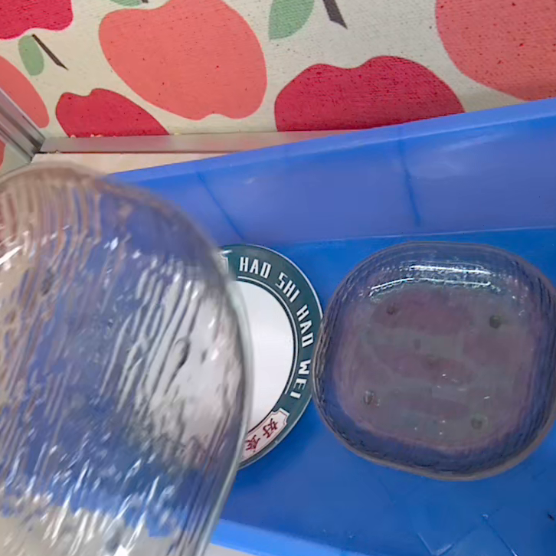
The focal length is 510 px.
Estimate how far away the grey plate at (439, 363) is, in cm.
31.0
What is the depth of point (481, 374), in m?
0.312
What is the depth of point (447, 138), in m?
0.299
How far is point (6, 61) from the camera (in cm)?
61.7
